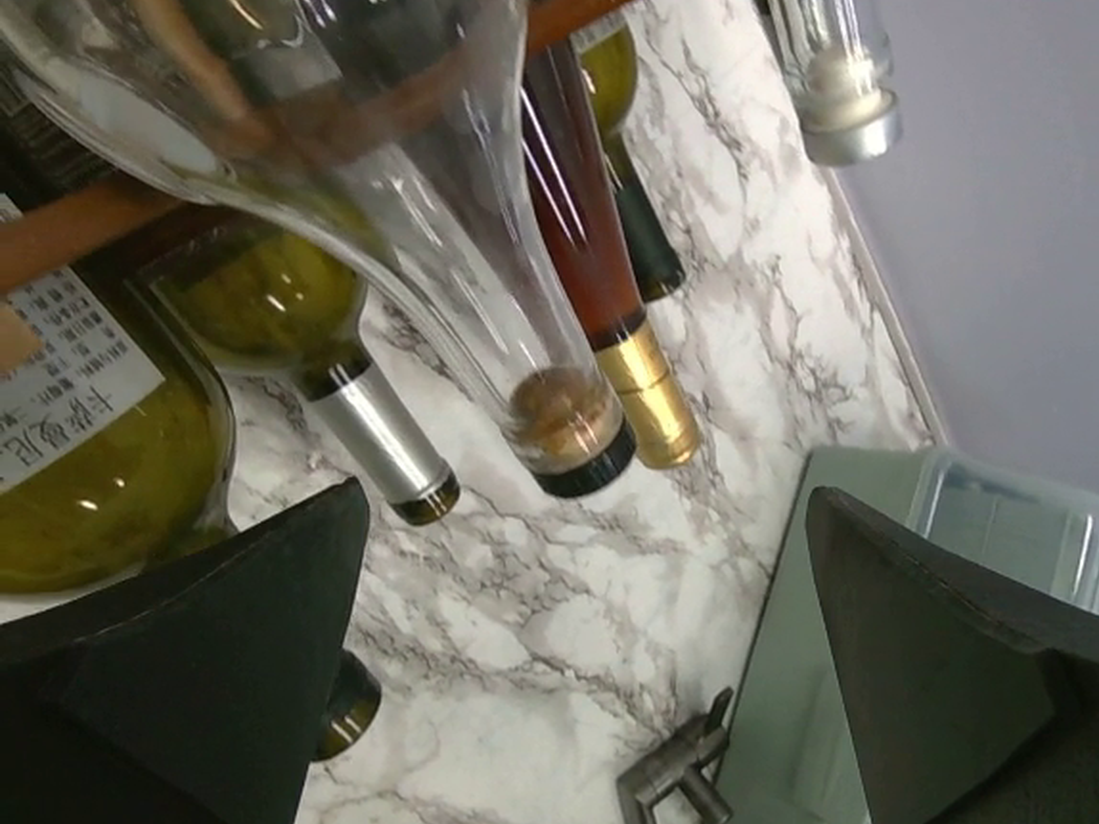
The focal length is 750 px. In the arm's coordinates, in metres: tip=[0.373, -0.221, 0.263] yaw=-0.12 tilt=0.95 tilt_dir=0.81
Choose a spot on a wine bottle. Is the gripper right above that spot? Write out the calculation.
Wine bottle: at (567, 181)
Spot straight below the gripper: (312, 406)
Offset right in the image ≈ 0.061 m
Offset up in the image ≈ 0.077 m
Image right, in the arm's axes = (cos(yaw), sin(yaw)) = (cos(-0.12), sin(-0.12)) = (0.993, -0.120)
Image up, in the arm's axes = (-sin(yaw), cos(yaw)) = (0.120, 0.993)
Move = offset right · image right + offset up · image up = 0.061 · (0.993, -0.120) + 0.077 · (0.120, 0.993) = (0.070, 0.069) m
Goal = tip + move = (0.373, -0.221) + (0.070, 0.069) = (0.443, -0.152) m
Distance to move = √(0.070² + 0.069²) = 0.098 m
Lined up (within 0.02 m)? 0.098 ≥ 0.02, so no
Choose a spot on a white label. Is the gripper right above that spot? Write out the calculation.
White label: at (87, 376)
Spot straight below the gripper: (312, 406)
Offset right in the image ≈ -0.075 m
Offset up in the image ≈ 0.025 m
Image right, in the arm's axes = (cos(yaw), sin(yaw)) = (cos(-0.12), sin(-0.12)) = (0.993, -0.120)
Image up, in the arm's axes = (-sin(yaw), cos(yaw)) = (0.120, 0.993)
Move = offset right · image right + offset up · image up = -0.075 · (0.993, -0.120) + 0.025 · (0.120, 0.993) = (-0.071, 0.034) m
Goal = tip + move = (0.373, -0.221) + (-0.071, 0.034) = (0.302, -0.187) m
Distance to move = √((-0.071)² + 0.034²) = 0.079 m
Lined up (within 0.02 m)? 0.079 ≥ 0.02, so no
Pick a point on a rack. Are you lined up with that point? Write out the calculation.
Rack: at (66, 228)
Spot straight below the gripper: (312, 406)
Offset right in the image ≈ -0.077 m
Offset up in the image ≈ 0.052 m
Image right, in the arm's axes = (cos(yaw), sin(yaw)) = (cos(-0.12), sin(-0.12)) = (0.993, -0.120)
Image up, in the arm's axes = (-sin(yaw), cos(yaw)) = (0.120, 0.993)
Move = offset right · image right + offset up · image up = -0.077 · (0.993, -0.120) + 0.052 · (0.120, 0.993) = (-0.070, 0.061) m
Goal = tip + move = (0.373, -0.221) + (-0.070, 0.061) = (0.303, -0.160) m
Distance to move = √((-0.070)² + 0.061²) = 0.093 m
Lined up (within 0.02 m)? 0.093 ≥ 0.02, so no
